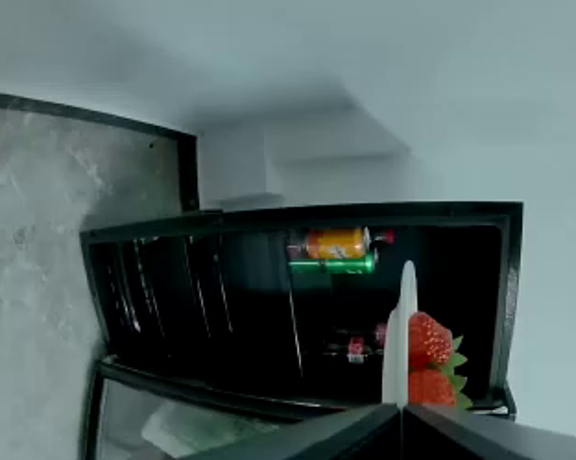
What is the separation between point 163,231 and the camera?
1.898ft

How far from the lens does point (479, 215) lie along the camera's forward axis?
317 millimetres

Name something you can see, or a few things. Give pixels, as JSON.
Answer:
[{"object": "strawberries", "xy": [432, 351]}, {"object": "thin white blade", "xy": [403, 314]}]

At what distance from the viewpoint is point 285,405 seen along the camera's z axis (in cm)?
47.2

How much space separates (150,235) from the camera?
0.60 metres

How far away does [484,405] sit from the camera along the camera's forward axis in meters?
0.31

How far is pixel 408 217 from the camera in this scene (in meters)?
0.36

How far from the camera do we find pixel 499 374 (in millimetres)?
310

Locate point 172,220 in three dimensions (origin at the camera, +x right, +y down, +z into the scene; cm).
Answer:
(-22.5, -2.0, 56.7)

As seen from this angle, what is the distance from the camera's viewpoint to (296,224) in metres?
0.44

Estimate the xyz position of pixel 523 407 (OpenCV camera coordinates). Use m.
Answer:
(0.743, 0.608, 0.590)
